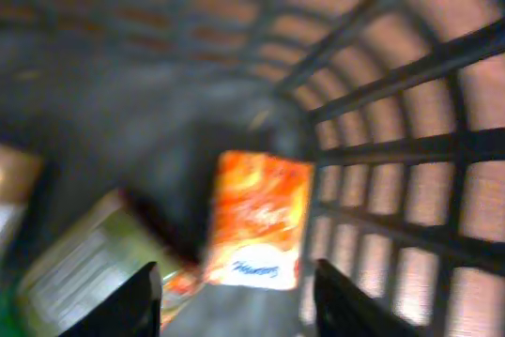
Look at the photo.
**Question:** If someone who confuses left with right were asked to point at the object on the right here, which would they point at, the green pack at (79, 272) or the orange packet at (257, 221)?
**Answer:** the green pack

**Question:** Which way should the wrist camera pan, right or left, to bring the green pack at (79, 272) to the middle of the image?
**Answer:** left

